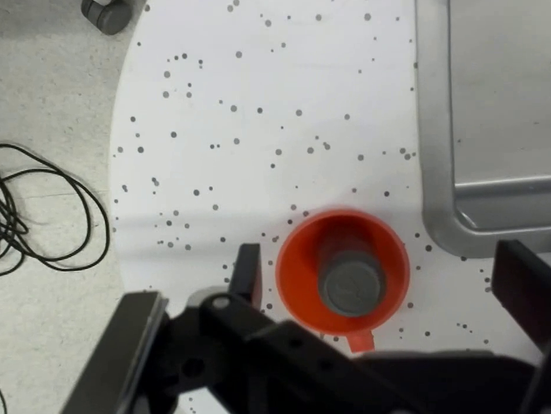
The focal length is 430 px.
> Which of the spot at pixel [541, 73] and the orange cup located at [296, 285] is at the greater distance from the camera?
The spot at pixel [541, 73] is farther.
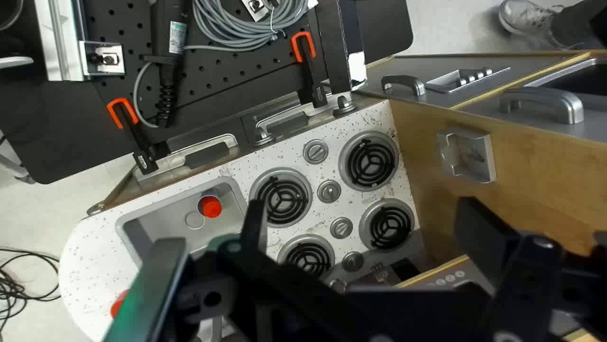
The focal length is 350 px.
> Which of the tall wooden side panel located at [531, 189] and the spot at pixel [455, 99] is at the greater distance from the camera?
The spot at pixel [455, 99] is farther.
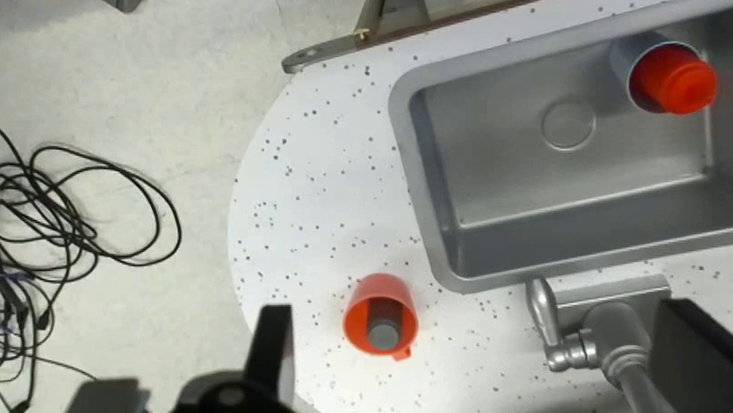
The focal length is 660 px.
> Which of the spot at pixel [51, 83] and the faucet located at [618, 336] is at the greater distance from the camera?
The spot at pixel [51, 83] is farther.
